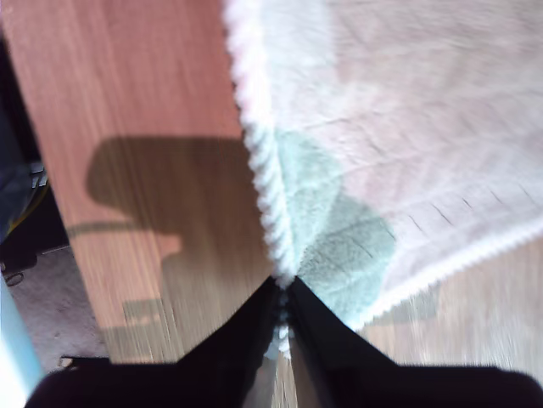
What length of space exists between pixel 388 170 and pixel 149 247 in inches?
4.14

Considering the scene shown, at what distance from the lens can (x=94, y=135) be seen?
0.133 m

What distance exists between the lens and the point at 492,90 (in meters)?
0.177

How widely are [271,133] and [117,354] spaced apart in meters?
0.108

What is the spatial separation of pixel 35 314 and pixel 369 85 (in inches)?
35.45

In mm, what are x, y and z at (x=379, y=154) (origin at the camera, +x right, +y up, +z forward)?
(44, 22, 166)

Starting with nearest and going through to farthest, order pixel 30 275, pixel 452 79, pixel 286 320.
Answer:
pixel 286 320 → pixel 452 79 → pixel 30 275

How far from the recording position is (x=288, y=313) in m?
0.118

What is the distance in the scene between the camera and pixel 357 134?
0.524 ft

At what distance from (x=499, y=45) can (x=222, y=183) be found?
0.137 m

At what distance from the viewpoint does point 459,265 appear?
0.199 metres

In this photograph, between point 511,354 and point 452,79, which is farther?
point 511,354

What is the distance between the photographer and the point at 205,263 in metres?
0.158

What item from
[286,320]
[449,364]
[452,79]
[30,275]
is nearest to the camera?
[286,320]

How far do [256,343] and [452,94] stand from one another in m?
0.142

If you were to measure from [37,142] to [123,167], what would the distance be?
0.090 ft

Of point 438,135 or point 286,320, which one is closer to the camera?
point 286,320

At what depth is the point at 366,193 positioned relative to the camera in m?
0.169

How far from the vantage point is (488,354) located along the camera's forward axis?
0.748ft

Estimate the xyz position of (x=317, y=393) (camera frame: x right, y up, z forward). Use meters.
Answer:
(0.009, -0.040, 0.082)

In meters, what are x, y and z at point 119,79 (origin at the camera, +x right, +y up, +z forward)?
(-0.054, 0.043, 0.131)

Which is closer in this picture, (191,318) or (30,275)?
(191,318)

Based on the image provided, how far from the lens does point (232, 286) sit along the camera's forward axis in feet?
0.539
